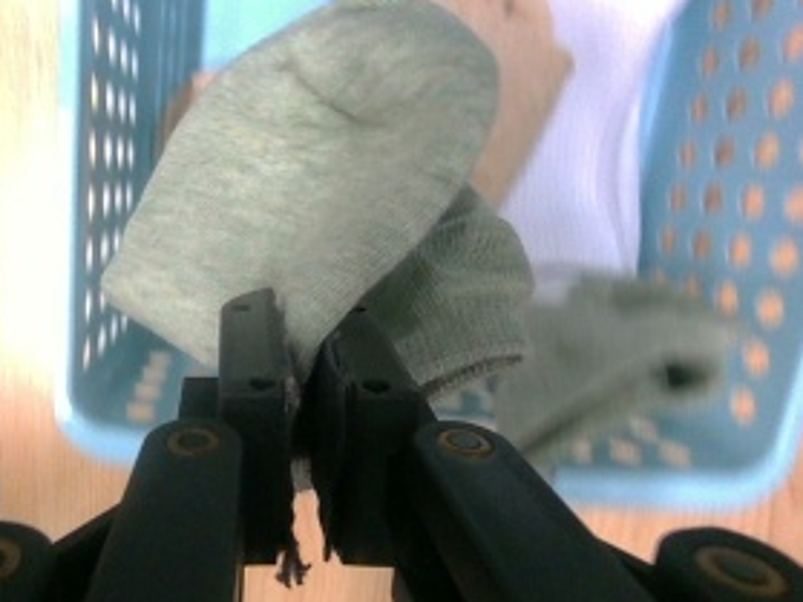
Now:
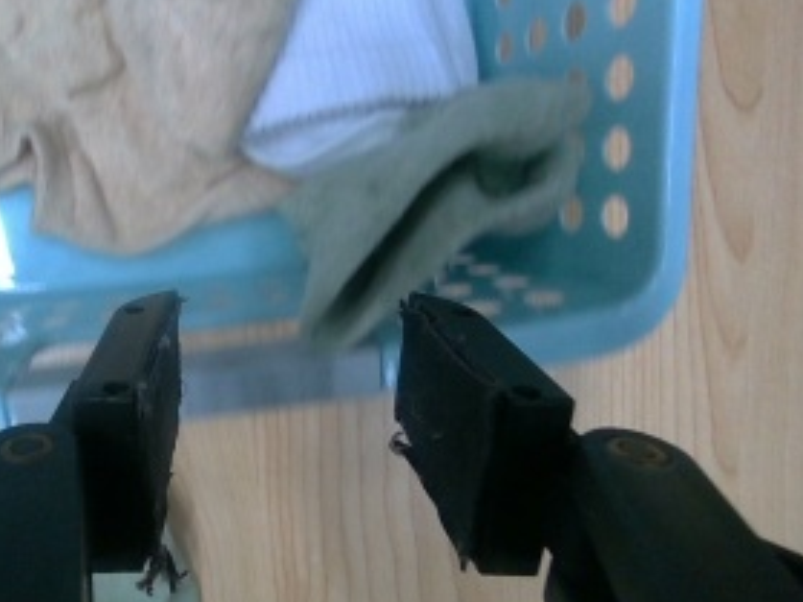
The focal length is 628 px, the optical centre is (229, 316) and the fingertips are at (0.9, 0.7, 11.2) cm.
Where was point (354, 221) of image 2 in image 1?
[546, 371]
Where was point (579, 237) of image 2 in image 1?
[710, 411]
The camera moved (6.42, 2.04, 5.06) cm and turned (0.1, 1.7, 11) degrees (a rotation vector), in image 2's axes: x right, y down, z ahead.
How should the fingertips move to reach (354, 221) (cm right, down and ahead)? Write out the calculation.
Same point in image 1: (546, 371)
Lens distortion: small
Corrected for the turn = (546, 371) rotated by (-0.1, -1.7, -11) degrees = (528, 312)
Disparity in x = 528 - 354 = 174 px
Pixels from centre = 528 - 229 = 299 px
Depth = (focal length × move right - pixels from centre × move ahead) / disparity = (628 × 6.42 - 299 × 5.06) / 174 = (4031.76 - 1512.94) / 174 = 2518.82 / 174 = 14.5 cm
Right of the camera = (x - centre x) × depth / focal length = (354 - 229) × 14.5 / 628 = 2.9 cm
Down from the camera = (y - centre y) × depth / focal length = (221 - 316) × 14.5 / 628 = -2.2 cm
Offset = (right, down, depth) - fingertips = (2.9, -2.2, 14.5) - (0.9, 0.7, 11.2) = (2.0, -2.9, 3.3) cm
If I closed now, would that point be between the fingertips? no
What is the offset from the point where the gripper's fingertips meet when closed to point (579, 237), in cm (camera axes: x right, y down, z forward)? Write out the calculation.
Same point in image 1: (710, 411)
Lens distortion: small
Corrected for the turn = (710, 411) rotated by (-0.1, -1.7, -11) degrees = (690, 320)
Disparity in x = 690 - 579 = 111 px
Pixels from centre = 690 - 229 = 461 px
Depth = (focal length × move right - pixels from centre × move ahead) / disparity = (628 × 6.42 - 461 × 5.06) / 111 = (4031.76 - 2332.66) / 111 = 1699.1 / 111 = 15.3 cm
Right of the camera = (x - centre x) × depth / focal length = (579 - 229) × 15.3 / 628 = 8.5 cm
Down from the camera = (y - centre y) × depth / focal length = (237 - 316) × 15.3 / 628 = -1.9 cm
Offset = (right, down, depth) - fingertips = (8.5, -1.9, 15.3) - (0.9, 0.7, 11.2) = (7.6, -2.6, 4.1) cm
If I closed now, would that point be between the fingertips? no
